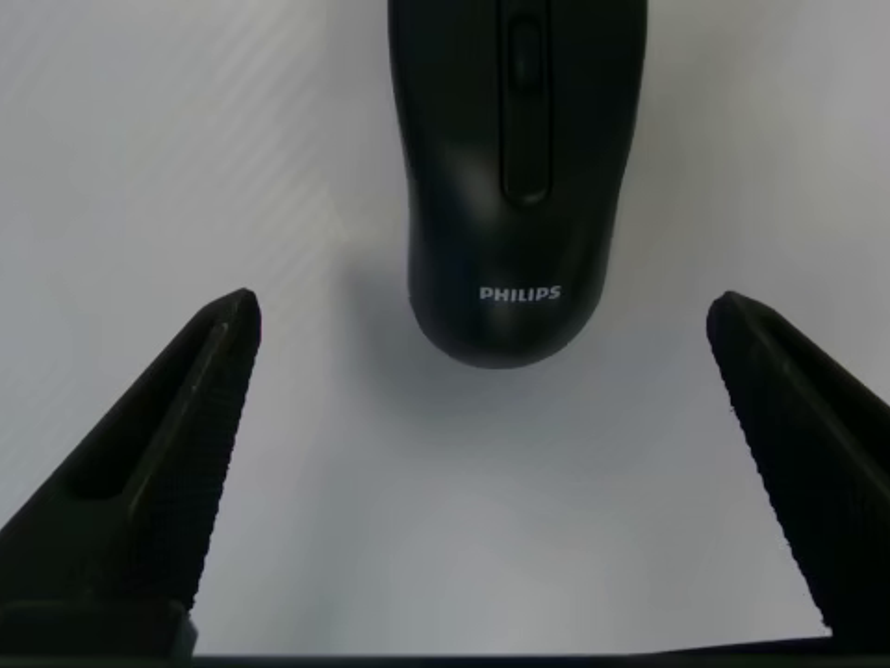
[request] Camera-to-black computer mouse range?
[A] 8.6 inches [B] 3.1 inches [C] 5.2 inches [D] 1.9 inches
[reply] [C] 5.2 inches
